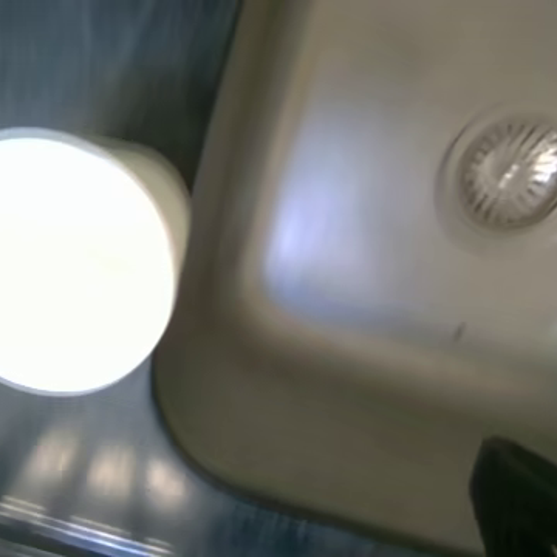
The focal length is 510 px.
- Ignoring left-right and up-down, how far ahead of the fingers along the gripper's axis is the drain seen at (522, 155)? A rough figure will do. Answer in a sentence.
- In the gripper's forward direction, the gap from the tips to the drain seen at (522, 155) measures 0.14m.
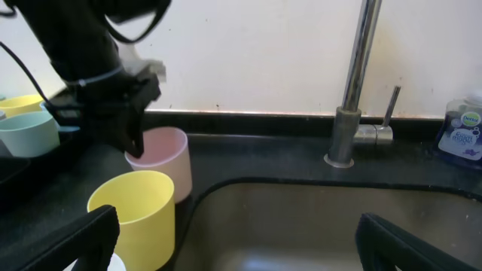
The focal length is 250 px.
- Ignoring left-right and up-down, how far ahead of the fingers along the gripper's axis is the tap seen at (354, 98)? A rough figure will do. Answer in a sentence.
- In the gripper's forward direction, the gap from the tips to the tap seen at (354, 98) measures 0.28m.
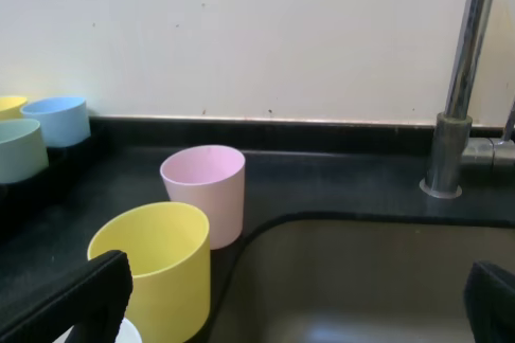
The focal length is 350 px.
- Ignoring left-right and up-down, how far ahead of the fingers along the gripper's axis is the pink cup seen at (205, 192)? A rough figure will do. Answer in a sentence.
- In the gripper's forward direction, the gap from the tips to the pink cup seen at (205, 192) measures 0.17m.
